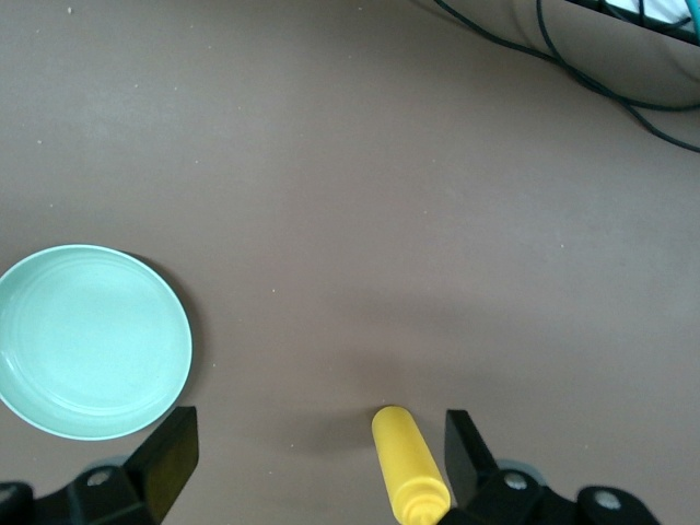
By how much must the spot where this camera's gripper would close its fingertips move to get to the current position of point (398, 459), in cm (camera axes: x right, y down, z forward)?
(5.2, 11.5, 21.2)

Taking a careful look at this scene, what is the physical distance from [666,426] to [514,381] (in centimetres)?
20.5

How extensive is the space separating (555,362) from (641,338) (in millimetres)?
107

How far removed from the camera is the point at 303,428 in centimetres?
46.8

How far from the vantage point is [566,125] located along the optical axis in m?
0.446

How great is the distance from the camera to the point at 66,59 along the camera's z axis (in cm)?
39.9

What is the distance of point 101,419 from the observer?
1.428ft

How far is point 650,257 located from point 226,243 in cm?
46.7

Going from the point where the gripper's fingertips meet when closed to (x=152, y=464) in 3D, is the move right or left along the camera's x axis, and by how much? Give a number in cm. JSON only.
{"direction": "left", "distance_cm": 4.5}

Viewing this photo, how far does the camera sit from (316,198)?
435 millimetres

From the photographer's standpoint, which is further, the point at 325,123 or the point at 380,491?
the point at 380,491

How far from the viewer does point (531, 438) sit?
49.2cm

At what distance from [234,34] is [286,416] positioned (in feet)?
1.303

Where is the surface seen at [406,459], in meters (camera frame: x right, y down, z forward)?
(0.047, 0.173, 0.372)

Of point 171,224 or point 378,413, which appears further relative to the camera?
point 378,413

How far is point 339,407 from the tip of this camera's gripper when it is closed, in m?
0.320

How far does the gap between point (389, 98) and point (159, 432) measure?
1.258 feet

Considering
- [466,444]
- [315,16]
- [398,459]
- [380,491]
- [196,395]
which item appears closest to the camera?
[466,444]

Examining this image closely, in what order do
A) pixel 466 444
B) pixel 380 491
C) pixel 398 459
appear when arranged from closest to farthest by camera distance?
pixel 466 444
pixel 398 459
pixel 380 491

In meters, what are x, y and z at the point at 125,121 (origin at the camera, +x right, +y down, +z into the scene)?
(-0.222, -0.139, 0.411)

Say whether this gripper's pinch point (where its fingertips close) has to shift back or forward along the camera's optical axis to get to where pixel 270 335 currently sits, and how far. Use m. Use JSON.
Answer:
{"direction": "forward", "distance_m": 0.287}

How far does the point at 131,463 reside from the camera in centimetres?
11.4

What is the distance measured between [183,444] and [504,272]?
396mm

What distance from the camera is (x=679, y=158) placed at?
46.2 centimetres

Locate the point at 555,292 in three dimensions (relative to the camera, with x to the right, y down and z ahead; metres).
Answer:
(0.226, 0.032, 0.470)

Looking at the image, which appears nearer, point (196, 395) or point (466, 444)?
point (466, 444)

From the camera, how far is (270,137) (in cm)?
42.4
